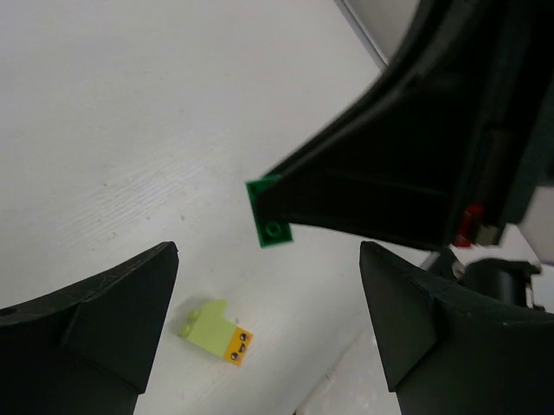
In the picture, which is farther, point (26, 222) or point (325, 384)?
point (325, 384)

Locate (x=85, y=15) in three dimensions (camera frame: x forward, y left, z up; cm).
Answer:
(37.4, 21.7, 22.1)

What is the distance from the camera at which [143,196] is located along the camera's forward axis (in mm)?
348

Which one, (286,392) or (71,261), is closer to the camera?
(71,261)

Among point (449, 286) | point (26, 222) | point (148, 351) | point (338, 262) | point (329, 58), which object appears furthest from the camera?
point (329, 58)

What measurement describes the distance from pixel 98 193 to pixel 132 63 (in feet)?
0.527

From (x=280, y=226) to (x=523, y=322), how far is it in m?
0.114

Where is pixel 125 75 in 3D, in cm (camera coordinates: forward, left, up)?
(37.5, 17.3, 15.3)

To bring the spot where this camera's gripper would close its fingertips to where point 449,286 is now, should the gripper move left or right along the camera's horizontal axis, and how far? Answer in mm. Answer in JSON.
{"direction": "right", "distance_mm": 52}

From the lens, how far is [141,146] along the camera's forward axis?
0.362 m

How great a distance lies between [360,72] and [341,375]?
46.2cm

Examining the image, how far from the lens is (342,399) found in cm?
38.3

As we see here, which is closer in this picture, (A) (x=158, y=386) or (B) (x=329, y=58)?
(A) (x=158, y=386)

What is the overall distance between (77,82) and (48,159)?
0.092 meters

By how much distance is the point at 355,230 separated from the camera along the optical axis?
0.143m

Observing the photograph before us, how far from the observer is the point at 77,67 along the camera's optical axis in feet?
1.161

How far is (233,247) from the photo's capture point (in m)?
0.378

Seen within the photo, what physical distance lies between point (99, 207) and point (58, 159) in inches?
2.37

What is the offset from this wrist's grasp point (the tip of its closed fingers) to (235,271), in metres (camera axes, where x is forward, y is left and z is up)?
(0.221, 0.042, -0.049)

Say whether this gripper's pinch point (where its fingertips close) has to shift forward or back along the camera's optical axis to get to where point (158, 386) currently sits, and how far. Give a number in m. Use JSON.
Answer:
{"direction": "forward", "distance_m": 0.158}

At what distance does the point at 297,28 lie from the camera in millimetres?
523

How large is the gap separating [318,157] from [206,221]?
0.255 metres

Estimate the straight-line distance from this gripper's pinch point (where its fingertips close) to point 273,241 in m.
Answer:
0.014

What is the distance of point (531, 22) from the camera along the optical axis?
0.334 feet

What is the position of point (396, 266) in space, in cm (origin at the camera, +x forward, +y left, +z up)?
(10.8, -3.7, -1.7)

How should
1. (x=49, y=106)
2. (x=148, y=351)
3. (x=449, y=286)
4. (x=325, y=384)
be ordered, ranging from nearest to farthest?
1. (x=449, y=286)
2. (x=148, y=351)
3. (x=49, y=106)
4. (x=325, y=384)

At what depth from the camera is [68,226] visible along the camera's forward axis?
31.0 cm
